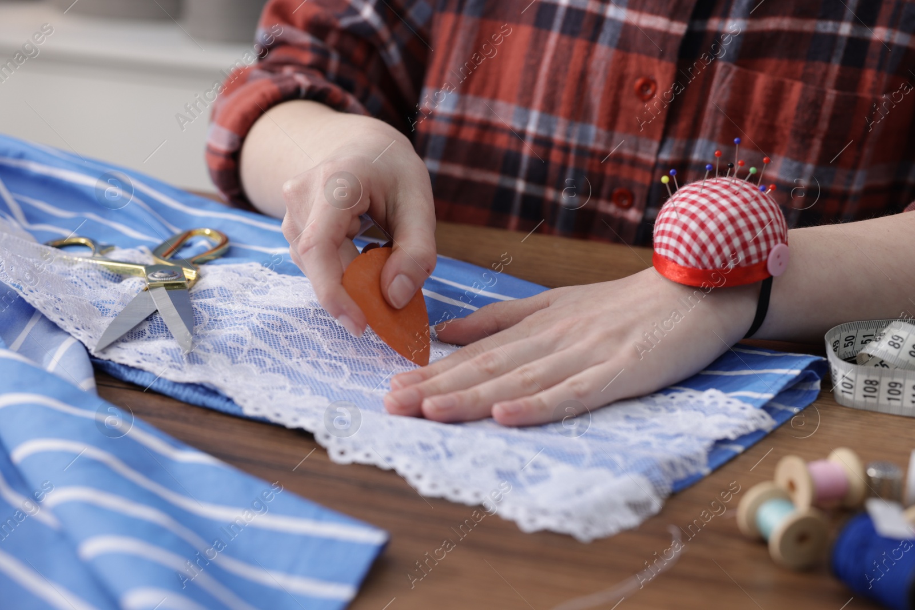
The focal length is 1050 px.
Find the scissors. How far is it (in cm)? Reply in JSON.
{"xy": [158, 284], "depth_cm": 50.4}
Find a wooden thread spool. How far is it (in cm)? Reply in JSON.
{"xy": [782, 526], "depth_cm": 36.5}
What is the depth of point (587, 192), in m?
0.694
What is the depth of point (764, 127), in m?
0.651
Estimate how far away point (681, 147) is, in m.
0.666
